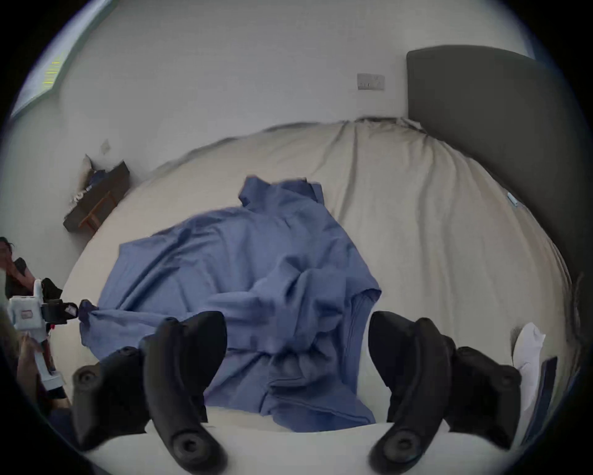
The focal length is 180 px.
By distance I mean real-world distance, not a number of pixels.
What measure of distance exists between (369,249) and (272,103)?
1.046 m

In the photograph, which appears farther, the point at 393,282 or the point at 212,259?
the point at 212,259

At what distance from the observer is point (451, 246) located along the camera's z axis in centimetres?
21.2

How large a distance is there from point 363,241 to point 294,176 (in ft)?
0.871

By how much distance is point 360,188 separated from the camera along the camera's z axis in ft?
1.158

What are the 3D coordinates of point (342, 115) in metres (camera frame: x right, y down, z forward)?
(0.287, -0.752, 0.891)

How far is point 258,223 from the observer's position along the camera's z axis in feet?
1.018

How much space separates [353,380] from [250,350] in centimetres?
11.1

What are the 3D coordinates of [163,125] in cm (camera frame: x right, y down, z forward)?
(-94.6, -80.4, 84.2)

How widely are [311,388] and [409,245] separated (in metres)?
0.233

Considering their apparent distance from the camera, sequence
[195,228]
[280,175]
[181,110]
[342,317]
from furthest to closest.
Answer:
[181,110], [280,175], [195,228], [342,317]

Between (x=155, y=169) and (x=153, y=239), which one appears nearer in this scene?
(x=153, y=239)

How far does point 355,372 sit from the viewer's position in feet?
0.456

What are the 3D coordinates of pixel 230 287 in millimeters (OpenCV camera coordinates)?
(-91, 69, 228)

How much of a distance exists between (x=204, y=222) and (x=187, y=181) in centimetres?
41.5

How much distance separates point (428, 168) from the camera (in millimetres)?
381

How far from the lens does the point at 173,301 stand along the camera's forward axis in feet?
0.751

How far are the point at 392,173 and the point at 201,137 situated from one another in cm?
119.1

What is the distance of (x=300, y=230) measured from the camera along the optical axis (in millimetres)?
275

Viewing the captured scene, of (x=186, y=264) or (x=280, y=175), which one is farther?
(x=280, y=175)

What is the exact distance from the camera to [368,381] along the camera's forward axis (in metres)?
0.129

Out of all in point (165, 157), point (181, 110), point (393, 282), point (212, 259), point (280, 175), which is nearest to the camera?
point (393, 282)

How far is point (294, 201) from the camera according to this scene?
319 millimetres
